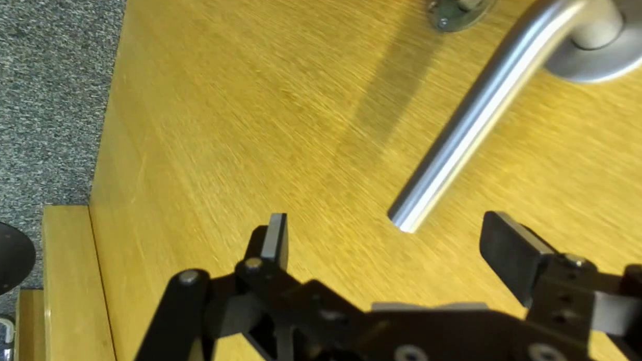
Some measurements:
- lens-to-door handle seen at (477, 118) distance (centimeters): 15.7
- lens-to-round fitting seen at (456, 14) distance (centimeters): 22.8
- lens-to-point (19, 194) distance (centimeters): 101.1
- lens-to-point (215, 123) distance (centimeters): 47.3
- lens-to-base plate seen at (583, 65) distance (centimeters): 17.8
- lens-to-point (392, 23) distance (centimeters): 26.4
